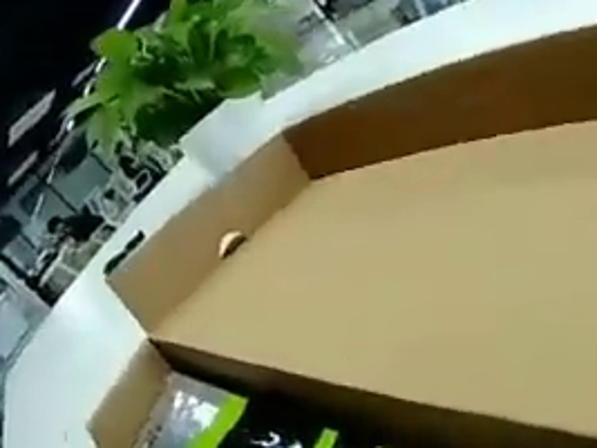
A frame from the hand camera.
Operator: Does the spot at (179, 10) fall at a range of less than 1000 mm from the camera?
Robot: Yes
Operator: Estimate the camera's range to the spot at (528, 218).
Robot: 134 mm
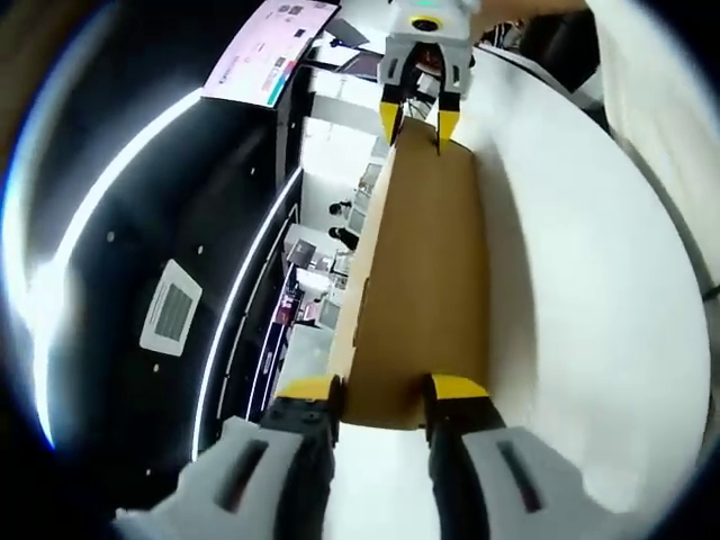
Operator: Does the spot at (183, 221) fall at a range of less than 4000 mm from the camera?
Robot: Yes
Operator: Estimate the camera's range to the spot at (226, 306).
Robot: 3551 mm
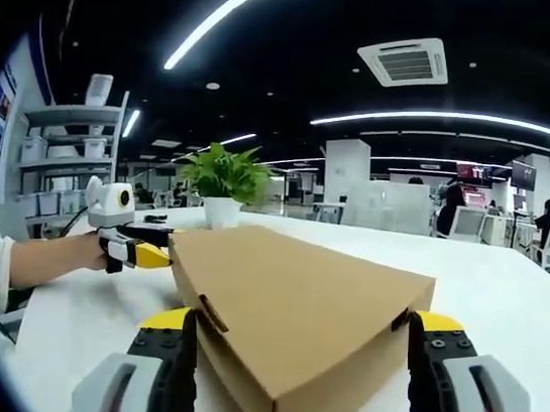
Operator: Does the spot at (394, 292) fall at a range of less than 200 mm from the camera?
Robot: Yes
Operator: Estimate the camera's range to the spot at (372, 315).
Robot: 93 mm
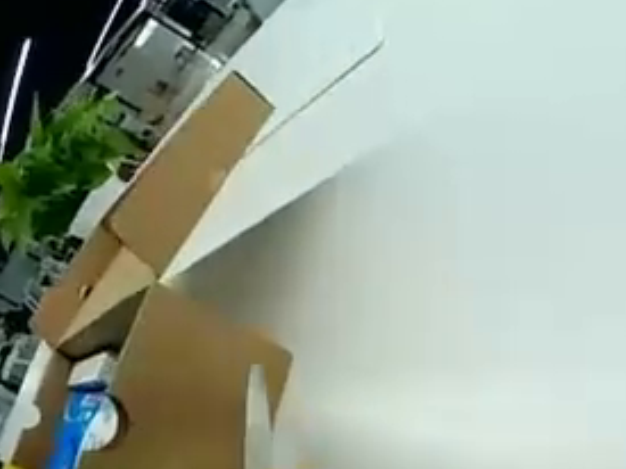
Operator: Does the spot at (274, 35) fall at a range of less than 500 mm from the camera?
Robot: No
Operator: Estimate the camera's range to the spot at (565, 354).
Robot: 140 mm
